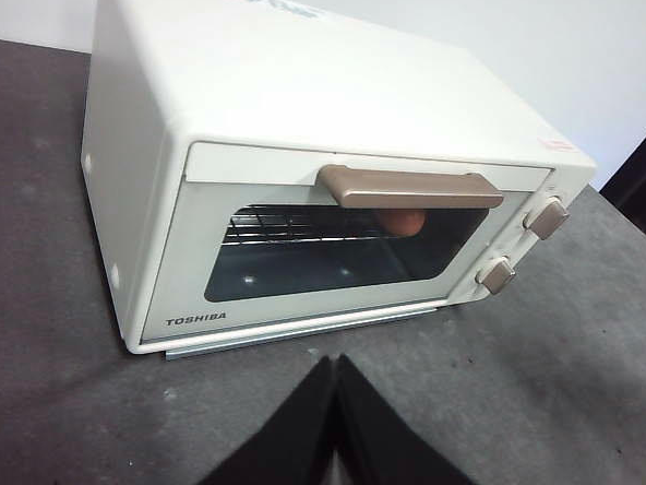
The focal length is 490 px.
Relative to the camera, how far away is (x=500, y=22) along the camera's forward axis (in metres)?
0.88

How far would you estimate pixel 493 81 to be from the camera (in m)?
0.48

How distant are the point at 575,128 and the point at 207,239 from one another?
1241 millimetres

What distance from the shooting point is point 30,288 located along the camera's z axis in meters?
0.37

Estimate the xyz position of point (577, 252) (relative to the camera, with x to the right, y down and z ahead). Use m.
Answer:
(0.397, 0.016, 0.765)

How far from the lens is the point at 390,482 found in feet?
0.22

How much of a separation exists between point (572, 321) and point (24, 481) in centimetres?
58.7

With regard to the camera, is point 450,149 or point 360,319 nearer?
point 450,149

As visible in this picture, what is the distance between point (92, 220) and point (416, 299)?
301 mm

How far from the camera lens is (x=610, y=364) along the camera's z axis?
0.58 m

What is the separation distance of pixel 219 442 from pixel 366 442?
29.1cm

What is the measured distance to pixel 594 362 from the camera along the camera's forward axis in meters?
0.57

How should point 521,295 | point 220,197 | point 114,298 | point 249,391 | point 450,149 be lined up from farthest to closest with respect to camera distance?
1. point 521,295
2. point 249,391
3. point 114,298
4. point 450,149
5. point 220,197

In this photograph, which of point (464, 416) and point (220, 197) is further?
point (464, 416)

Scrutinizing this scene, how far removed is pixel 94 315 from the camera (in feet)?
1.23

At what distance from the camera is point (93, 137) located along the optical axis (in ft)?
1.27

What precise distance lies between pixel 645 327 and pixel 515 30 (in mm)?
566

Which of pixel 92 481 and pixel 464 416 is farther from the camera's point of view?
pixel 464 416

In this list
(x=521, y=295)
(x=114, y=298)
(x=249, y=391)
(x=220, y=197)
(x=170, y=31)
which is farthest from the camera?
(x=521, y=295)

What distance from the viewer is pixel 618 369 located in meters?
0.58

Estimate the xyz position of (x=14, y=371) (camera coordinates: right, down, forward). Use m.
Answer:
(-0.198, 0.083, 0.324)

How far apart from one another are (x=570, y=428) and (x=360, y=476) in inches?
19.10

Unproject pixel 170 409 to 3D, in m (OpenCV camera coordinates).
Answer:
(-0.105, 0.115, 0.344)
